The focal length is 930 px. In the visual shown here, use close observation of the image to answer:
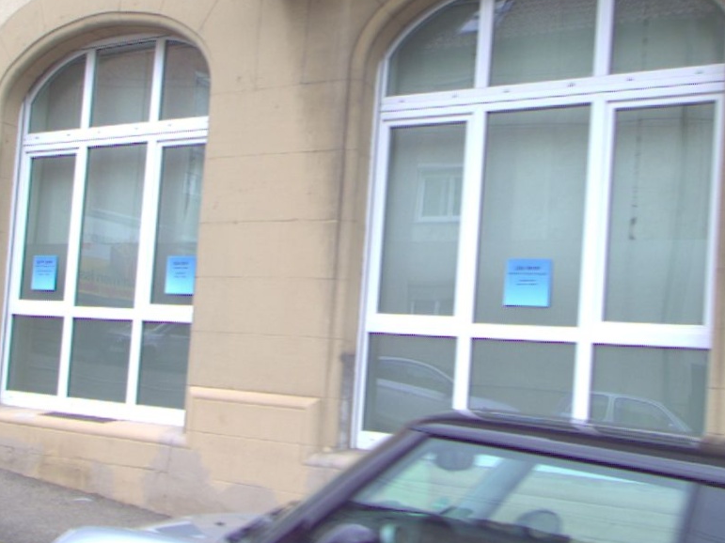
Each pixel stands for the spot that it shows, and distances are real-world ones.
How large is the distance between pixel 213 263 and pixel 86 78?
97.6 inches

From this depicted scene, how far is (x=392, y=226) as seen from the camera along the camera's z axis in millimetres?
6955

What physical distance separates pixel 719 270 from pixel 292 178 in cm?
295

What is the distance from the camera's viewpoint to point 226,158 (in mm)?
7039

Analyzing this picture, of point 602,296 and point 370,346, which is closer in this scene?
point 602,296

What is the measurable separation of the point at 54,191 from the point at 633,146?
534 cm

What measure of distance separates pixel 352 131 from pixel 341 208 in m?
0.53

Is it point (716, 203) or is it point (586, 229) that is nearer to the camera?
point (716, 203)

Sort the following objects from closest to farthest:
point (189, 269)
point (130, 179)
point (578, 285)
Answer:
point (578, 285)
point (189, 269)
point (130, 179)

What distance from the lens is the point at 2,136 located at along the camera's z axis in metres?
8.44

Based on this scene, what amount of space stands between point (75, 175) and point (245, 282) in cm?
270

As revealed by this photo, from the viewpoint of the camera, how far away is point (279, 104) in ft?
22.6

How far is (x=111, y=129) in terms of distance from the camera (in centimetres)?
805

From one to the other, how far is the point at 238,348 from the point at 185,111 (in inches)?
91.9

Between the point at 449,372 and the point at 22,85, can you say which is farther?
the point at 22,85

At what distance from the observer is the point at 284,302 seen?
6654mm

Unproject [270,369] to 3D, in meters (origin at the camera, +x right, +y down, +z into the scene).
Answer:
(-0.67, 0.68, 6.62)

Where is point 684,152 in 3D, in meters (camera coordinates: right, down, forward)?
(2.04, -0.72, 6.05)

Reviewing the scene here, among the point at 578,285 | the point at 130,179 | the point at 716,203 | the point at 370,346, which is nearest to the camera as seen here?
the point at 716,203

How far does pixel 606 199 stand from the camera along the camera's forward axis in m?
5.97

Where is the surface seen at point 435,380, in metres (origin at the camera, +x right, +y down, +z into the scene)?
(0.52, 0.75, 6.61)

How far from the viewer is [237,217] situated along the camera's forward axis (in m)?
6.91

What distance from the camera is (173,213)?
8011mm
